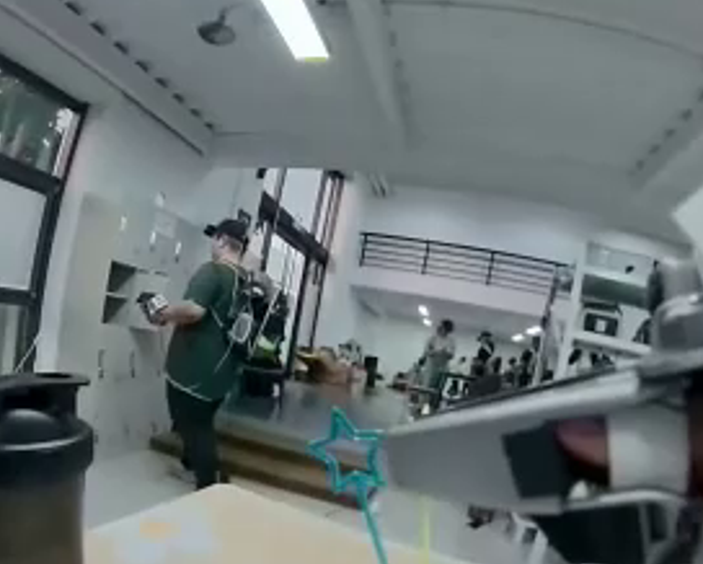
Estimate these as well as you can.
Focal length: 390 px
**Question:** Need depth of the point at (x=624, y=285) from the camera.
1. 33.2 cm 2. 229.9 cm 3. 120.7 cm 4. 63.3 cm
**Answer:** 2. 229.9 cm

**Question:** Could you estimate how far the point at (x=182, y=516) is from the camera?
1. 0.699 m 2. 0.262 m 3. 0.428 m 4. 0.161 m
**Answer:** 3. 0.428 m

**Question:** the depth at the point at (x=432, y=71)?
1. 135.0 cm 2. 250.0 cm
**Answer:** 2. 250.0 cm

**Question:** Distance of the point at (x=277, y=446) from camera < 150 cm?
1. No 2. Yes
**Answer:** 1. No

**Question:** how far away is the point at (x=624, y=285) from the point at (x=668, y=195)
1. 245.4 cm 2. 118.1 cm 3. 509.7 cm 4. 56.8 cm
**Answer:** 2. 118.1 cm

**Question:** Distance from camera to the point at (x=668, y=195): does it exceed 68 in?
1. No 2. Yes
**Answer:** 2. Yes

